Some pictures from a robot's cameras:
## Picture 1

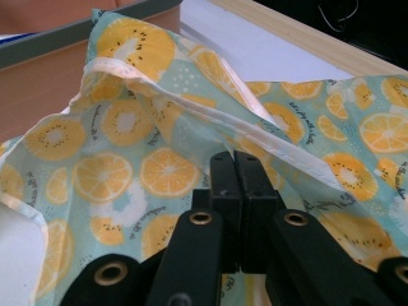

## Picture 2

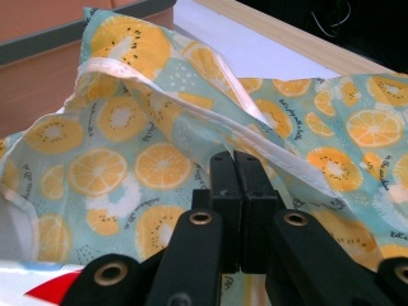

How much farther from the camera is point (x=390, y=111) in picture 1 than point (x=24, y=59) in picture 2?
44 mm
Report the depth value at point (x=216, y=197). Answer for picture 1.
76 mm
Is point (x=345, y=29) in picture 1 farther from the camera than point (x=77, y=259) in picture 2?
yes
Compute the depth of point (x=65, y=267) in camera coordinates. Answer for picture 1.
187 mm
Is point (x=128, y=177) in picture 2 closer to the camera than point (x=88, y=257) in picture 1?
no
